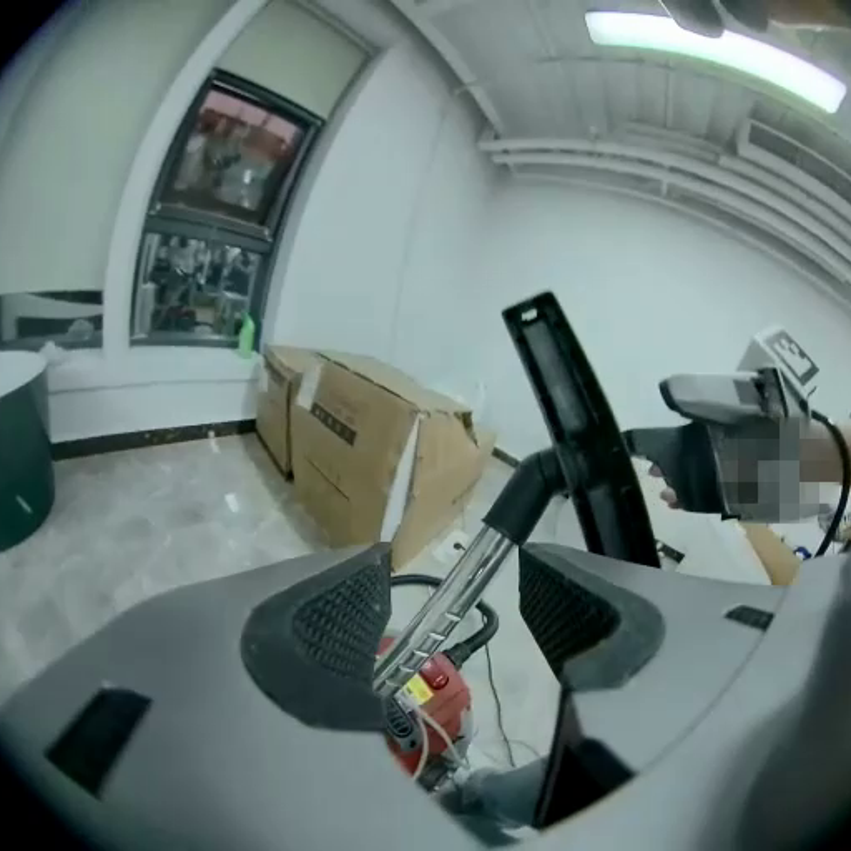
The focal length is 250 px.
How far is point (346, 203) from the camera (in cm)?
107.3
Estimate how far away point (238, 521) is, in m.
0.755
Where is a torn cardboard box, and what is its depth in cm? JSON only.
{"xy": [358, 444], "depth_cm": 68.0}
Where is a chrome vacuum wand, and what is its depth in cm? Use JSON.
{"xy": [471, 564], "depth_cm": 16.7}
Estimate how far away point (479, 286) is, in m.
2.095
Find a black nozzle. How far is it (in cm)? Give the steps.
Pixel: (572, 424)
Opposite edges: (553, 446), (616, 423)
Size in pixels = √((616 - 553)² + (446 - 423)²) = 67 px
Actual size ≈ 4.6 cm
Distance from the camera = focal length × actual size / size in pixels = 250 × 4.6 / 67 = 17.2 cm
